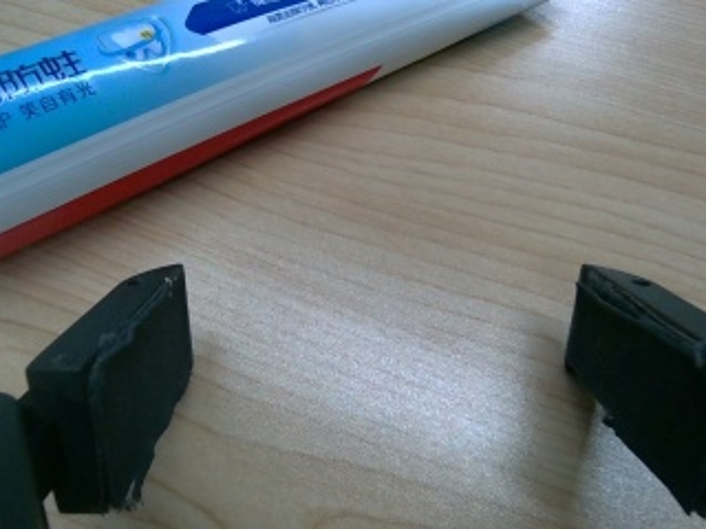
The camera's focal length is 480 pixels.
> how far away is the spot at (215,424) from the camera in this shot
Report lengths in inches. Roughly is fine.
4 inches from the camera.
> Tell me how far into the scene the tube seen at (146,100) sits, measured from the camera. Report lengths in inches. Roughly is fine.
It's roughly 4 inches from the lens.
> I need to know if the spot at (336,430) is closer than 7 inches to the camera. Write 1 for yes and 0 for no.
1
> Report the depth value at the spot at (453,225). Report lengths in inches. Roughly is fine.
Roughly 5 inches from the viewpoint.
